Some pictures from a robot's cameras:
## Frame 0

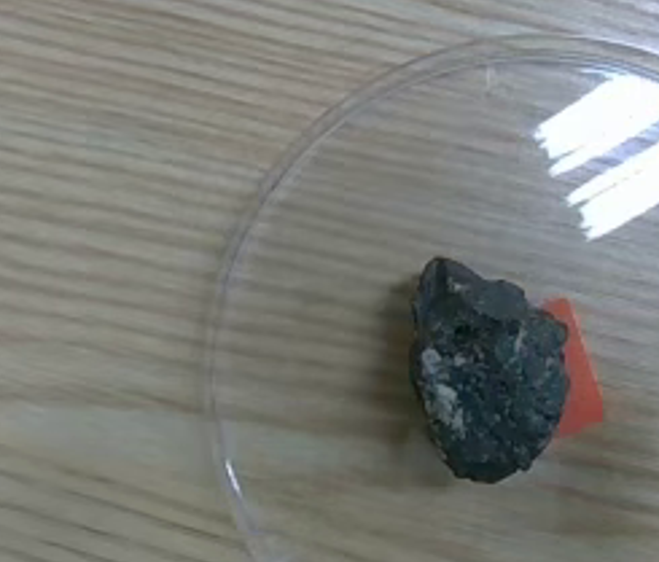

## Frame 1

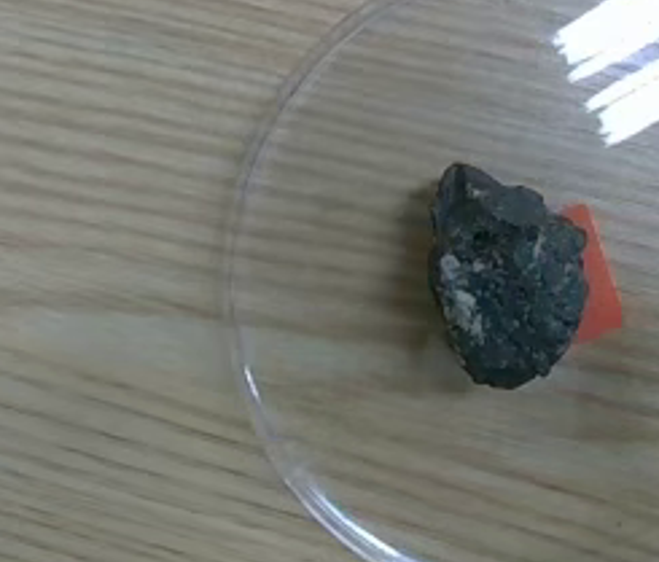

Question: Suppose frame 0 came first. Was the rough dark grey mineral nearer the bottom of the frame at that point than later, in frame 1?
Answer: Yes.

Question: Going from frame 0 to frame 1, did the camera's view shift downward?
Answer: Yes.

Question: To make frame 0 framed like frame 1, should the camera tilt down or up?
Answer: Down.

